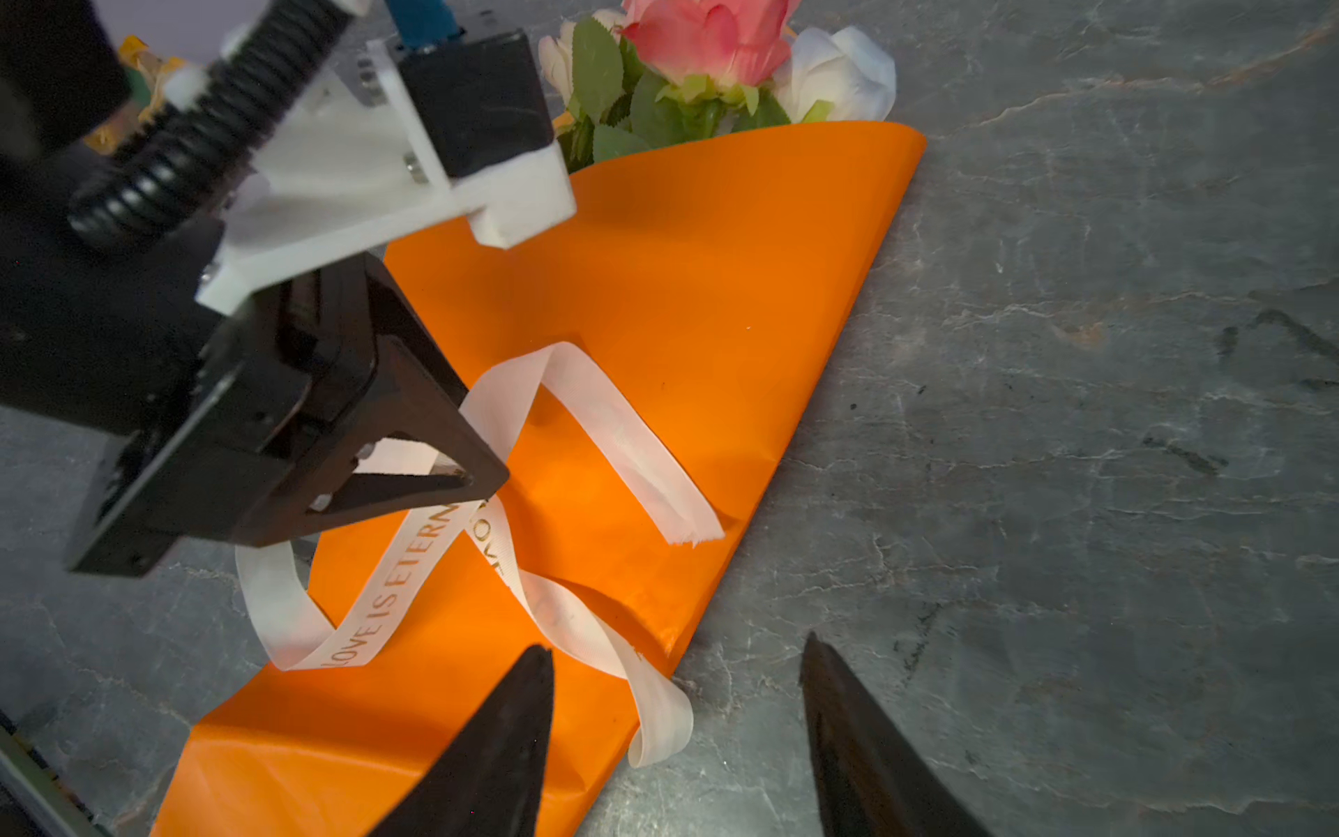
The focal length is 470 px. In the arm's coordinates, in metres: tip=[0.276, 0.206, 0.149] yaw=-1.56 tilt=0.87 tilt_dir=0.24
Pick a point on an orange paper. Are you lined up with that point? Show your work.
Orange paper: at (699, 277)
Where the gripper would land if it went straight down: (746, 631)
Offset right in the picture: about -0.009 m
Offset up in the picture: about 0.152 m
Picture right, in the arm's axes = (cos(yaw), sin(yaw)) = (cos(-1.56), sin(-1.56)) = (0.011, -1.000)
Picture up, in the arm's axes = (-sin(yaw), cos(yaw)) = (1.000, 0.011)
Move = offset right * picture right + offset up * picture up = -0.009 * (0.011, -1.000) + 0.152 * (1.000, 0.011) = (0.152, 0.011) m
Goal = tip + move = (0.276, 0.206) + (0.152, 0.011) = (0.428, 0.217) m
Length of the move = sqrt(0.152^2 + 0.011^2) = 0.152 m
Lined up (within 0.02 m)? 0.152 >= 0.02, so no
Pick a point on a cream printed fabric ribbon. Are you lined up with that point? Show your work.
Cream printed fabric ribbon: at (300, 637)
Where the gripper would land if it went straight down: (746, 631)
Offset right in the picture: about -0.213 m
Offset up in the picture: about -0.003 m
Picture right, in the arm's axes = (cos(yaw), sin(yaw)) = (cos(-1.56), sin(-1.56)) = (0.011, -1.000)
Picture up, in the arm's axes = (-sin(yaw), cos(yaw)) = (1.000, 0.011)
Move = offset right * picture right + offset up * picture up = -0.213 * (0.011, -1.000) + (-0.003) * (1.000, 0.011) = (-0.005, 0.213) m
Goal = tip + move = (0.276, 0.206) + (-0.005, 0.213) = (0.271, 0.419) m
Length of the move = sqrt((-0.005)^2 + 0.213^2) = 0.213 m
Lined up (within 0.02 m)? 0.213 >= 0.02, so no
